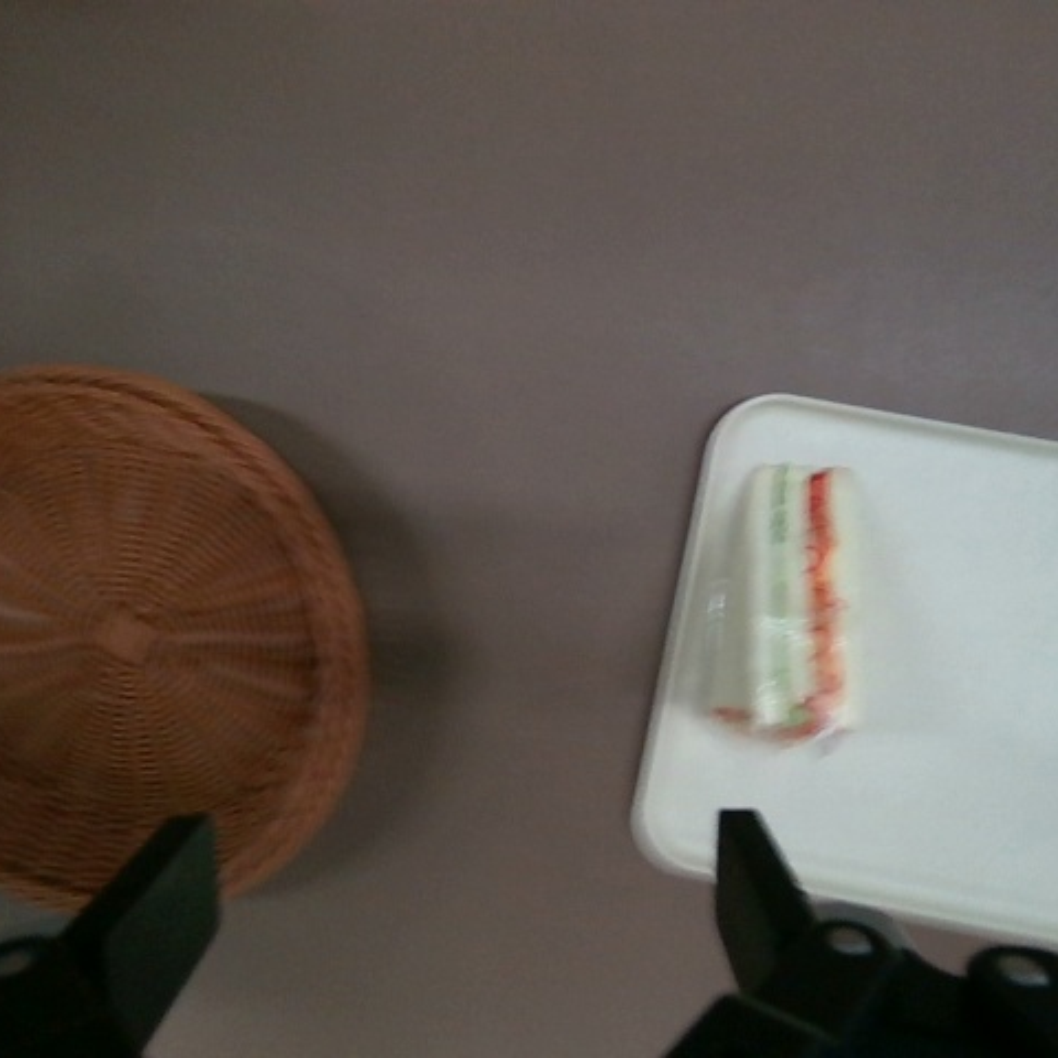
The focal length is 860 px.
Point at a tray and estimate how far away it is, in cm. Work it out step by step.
Position in the image: (1050, 776)
Opposite edges: (948, 924), (1037, 441)
Apparent size = √((1037 - 948)² + (924 - 441)²) = 491 px
True size ≈ 26.9 cm
Depth = focal length · true size / apparent size = 860 · 26.9 / 491 = 47.1 cm
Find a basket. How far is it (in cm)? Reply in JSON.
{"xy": [115, 640], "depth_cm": 48.0}
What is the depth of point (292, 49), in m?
0.444
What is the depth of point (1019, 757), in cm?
45.9
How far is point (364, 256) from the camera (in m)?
0.455
